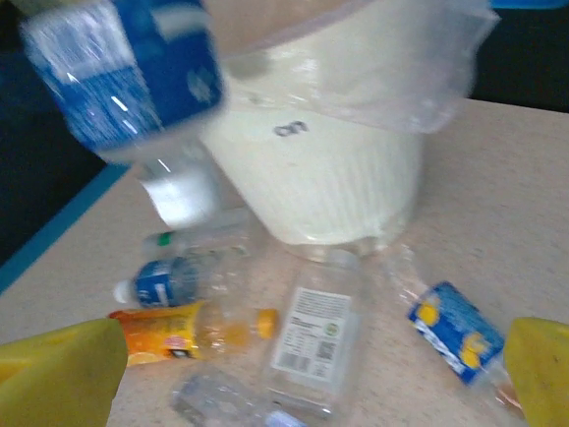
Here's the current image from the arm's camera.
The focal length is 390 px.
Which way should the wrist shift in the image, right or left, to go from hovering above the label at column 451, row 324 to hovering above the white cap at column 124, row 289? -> Left
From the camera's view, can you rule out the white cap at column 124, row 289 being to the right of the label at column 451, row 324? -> Yes
